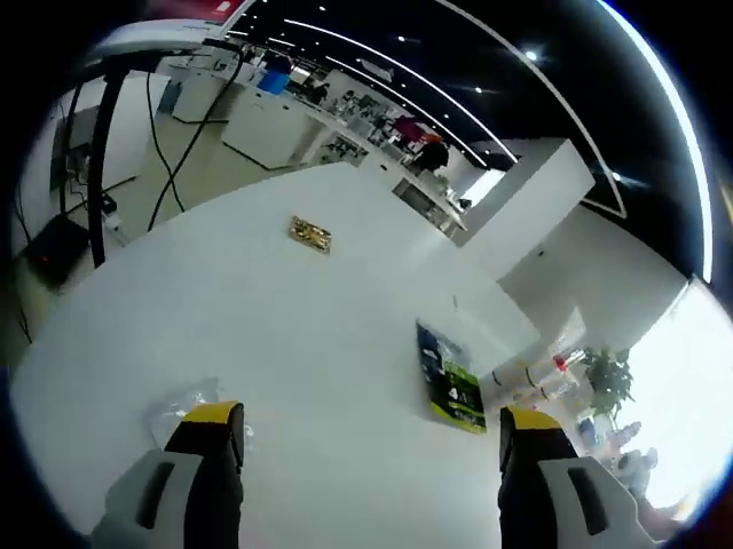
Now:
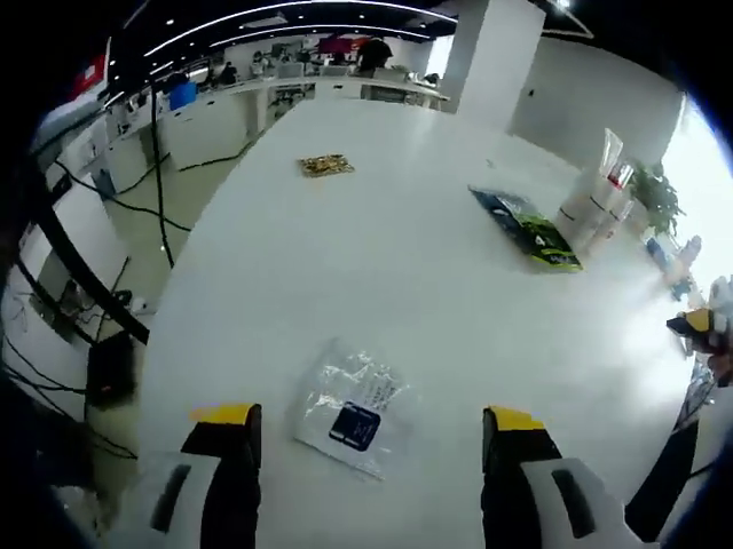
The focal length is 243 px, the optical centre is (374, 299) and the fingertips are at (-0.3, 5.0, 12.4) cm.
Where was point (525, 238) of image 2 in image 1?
[438, 386]
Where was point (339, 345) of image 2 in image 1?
[216, 385]
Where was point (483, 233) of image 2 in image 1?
[402, 365]
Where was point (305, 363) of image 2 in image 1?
[184, 380]
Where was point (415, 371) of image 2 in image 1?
[268, 442]
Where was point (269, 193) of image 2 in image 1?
[253, 230]
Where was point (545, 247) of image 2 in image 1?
[455, 401]
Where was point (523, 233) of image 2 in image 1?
[440, 381]
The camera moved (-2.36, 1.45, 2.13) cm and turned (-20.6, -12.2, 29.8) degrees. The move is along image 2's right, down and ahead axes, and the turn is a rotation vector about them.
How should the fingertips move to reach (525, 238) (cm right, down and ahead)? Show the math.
Same point in image 1: (438, 386)
Lens distortion: too large to triangulate
Depth by eye ~ 23.0 cm
Right of the camera ~ 17.0 cm
Down from the camera ~ -6.9 cm
From the fingertips = (right, down, depth) - fingertips = (17.0, -6.9, 23.0) - (-0.3, 5.0, 12.4) = (17.3, -11.9, 10.6) cm
Would the fingertips close on that exact spot? no
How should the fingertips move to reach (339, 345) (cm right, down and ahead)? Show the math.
Same point in image 1: (216, 385)
Lens distortion: too large to triangulate
Depth by eye ~ 14.5 cm
Right of the camera = (x - centre x) * depth / focal length = (339 - 374) * 14.5 / 243 = -2.1 cm
Down from the camera = (y - centre y) * depth / focal length = (345 - 299) * 14.5 / 243 = 2.7 cm
From the fingertips = (right, down, depth) - fingertips = (-2.1, 2.7, 14.5) - (-0.3, 5.0, 12.4) = (-1.8, -2.3, 2.1) cm
Would the fingertips close on that exact spot? no
